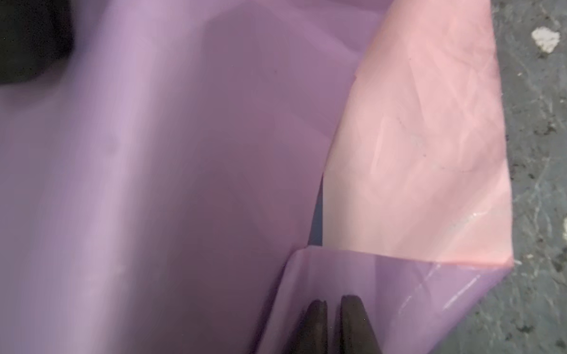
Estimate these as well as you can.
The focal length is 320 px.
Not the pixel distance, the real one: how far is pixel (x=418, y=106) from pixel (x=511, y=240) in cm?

4.4 cm

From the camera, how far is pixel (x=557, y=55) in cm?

7.7 cm

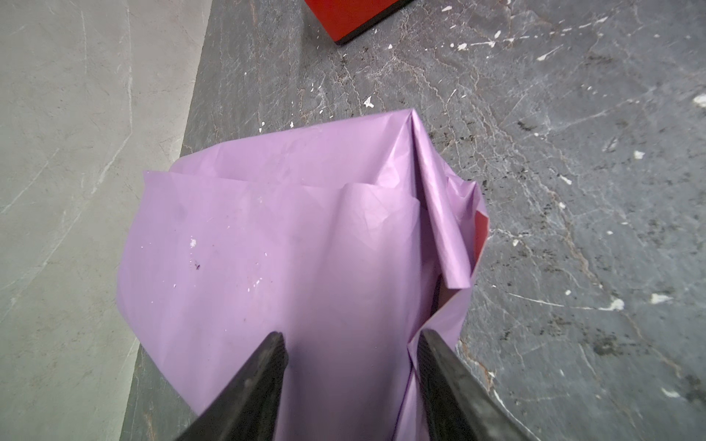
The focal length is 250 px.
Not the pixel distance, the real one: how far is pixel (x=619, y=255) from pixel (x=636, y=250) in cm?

0.6 cm

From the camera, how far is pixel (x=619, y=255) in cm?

10.3 cm

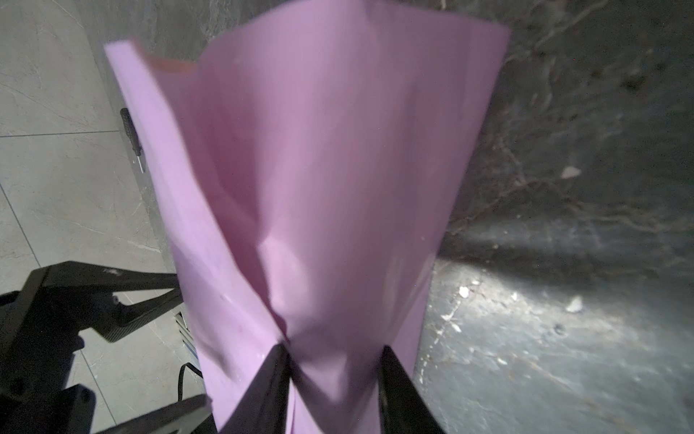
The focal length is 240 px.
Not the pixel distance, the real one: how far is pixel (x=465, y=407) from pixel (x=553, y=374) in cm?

5.1 cm

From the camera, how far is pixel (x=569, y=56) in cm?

7.3 cm

